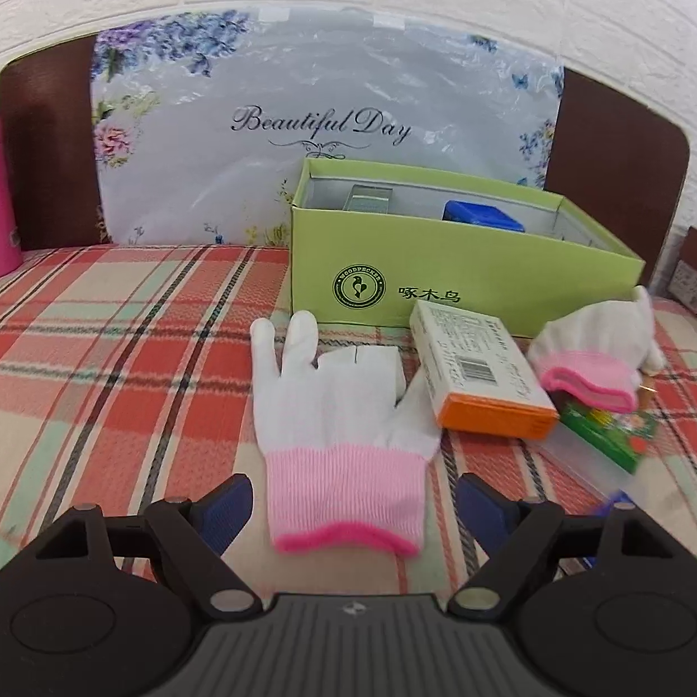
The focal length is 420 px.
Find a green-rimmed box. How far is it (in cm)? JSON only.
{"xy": [358, 266], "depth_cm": 26.8}
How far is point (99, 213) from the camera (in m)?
0.375
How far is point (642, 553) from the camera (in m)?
0.068
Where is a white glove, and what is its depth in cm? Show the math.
Position in the image: (348, 458)
Opposite edges: (257, 436), (439, 429)
Size in pixels = √((439 - 257)² + (436 - 429)²) = 182 px
True size ≈ 9.7 cm
Distance = focal length · true size / size in pixels = 420 · 9.7 / 182 = 22.4 cm
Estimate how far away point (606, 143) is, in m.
0.340
